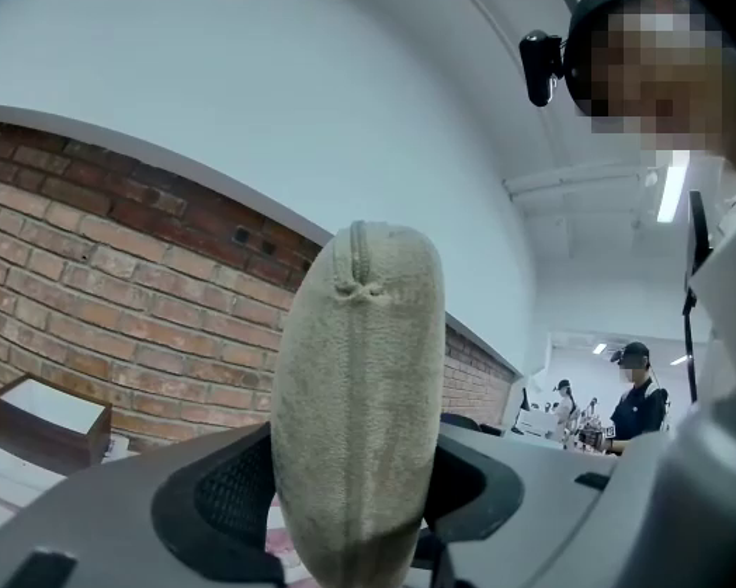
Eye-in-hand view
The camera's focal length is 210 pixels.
[INFO] the surface at [183, 392] camera distance: 35.4 centimeters
[INFO] the surface at [503, 288] camera distance: 137.9 centimeters
[INFO] the surface at [287, 430] camera distance: 6.8 centimeters
[INFO] the surface at [490, 272] camera distance: 119.6 centimeters
[INFO] the surface at [399, 148] camera distance: 67.6 centimeters
[INFO] the surface at [280, 253] camera distance: 54.4 centimeters
